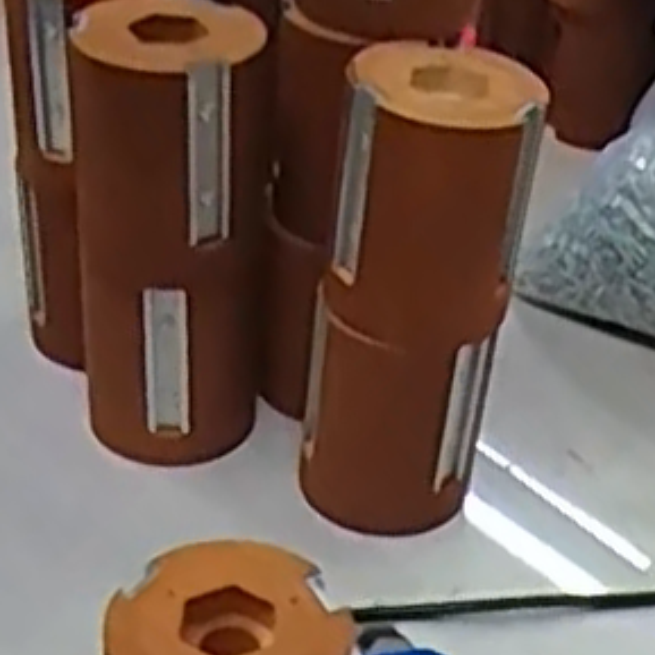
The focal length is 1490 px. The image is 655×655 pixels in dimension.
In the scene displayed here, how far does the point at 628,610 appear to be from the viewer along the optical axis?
630mm

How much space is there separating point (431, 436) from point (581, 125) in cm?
43.6

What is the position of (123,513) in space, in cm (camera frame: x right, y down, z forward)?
(-9.1, 8.4, 67.0)

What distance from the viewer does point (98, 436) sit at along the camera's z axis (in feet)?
2.323

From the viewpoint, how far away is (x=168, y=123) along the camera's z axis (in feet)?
1.958

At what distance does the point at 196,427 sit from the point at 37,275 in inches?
4.61

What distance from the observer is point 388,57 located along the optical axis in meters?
0.589

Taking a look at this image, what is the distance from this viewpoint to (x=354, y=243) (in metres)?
0.606

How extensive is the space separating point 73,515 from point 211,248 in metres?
0.136

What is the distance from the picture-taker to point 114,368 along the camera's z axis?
69.2 centimetres

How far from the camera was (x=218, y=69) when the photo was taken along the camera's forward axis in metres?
0.596

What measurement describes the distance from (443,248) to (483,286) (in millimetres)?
27

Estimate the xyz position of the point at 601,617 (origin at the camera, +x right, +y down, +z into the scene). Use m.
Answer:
(0.117, 0.124, 0.627)

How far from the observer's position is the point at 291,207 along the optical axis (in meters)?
0.714

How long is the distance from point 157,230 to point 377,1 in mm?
131

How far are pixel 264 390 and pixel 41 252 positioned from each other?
12.5 centimetres

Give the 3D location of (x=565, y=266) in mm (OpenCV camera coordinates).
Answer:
(127, -33, 794)

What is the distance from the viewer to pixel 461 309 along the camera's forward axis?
0.602 meters
